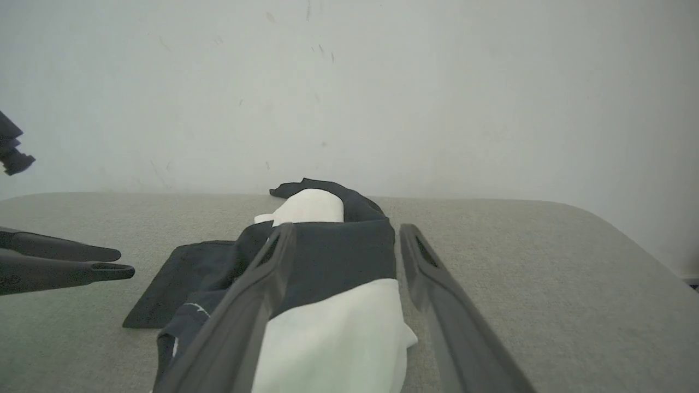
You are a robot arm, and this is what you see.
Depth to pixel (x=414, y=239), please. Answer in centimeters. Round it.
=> approximately 10 centimeters
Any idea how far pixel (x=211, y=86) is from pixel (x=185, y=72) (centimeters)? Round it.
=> approximately 5 centimeters
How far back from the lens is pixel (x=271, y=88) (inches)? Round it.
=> approximately 19 inches
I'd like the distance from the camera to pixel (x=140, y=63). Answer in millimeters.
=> approximately 482 millimeters
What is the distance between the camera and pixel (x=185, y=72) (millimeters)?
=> approximately 484 millimeters
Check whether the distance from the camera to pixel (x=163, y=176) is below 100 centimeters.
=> yes
